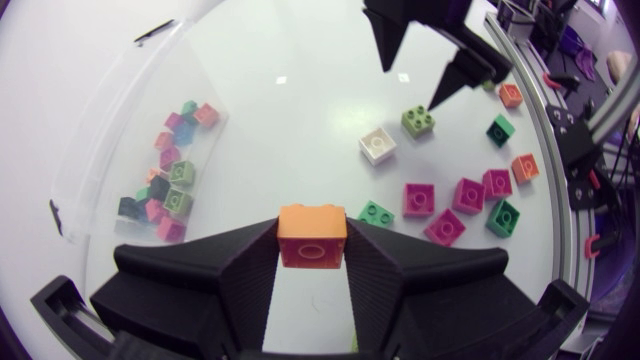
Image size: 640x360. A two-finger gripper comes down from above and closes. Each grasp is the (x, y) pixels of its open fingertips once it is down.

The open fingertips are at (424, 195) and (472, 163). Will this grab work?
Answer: No

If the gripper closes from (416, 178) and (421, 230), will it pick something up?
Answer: No

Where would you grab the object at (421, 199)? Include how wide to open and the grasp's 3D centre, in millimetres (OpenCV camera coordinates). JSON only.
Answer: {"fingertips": [[387, 201], [443, 196]], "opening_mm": 65, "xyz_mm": [114, 39, 224]}

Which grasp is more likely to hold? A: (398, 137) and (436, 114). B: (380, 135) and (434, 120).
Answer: A

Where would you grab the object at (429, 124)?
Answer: [[405, 108], [427, 142]]

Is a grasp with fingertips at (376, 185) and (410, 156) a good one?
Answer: No

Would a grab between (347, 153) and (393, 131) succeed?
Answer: Yes

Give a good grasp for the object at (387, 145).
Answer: [[357, 161], [394, 138]]

